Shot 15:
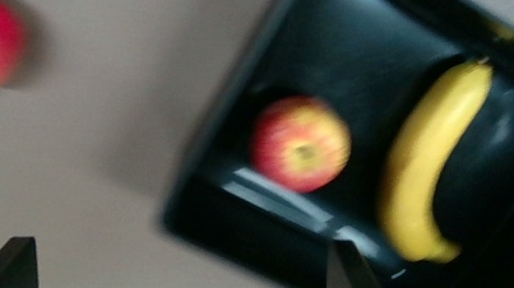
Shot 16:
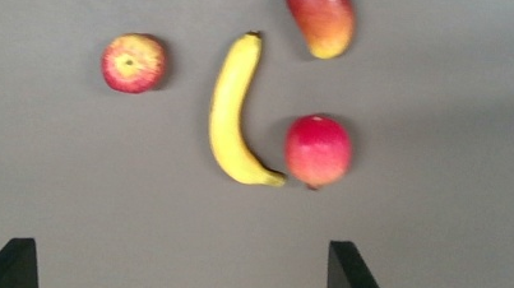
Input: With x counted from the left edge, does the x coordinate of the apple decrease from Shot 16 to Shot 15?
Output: No.
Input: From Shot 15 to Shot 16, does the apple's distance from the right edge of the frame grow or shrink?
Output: Grow.
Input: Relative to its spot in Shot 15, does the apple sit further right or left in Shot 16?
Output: Left.
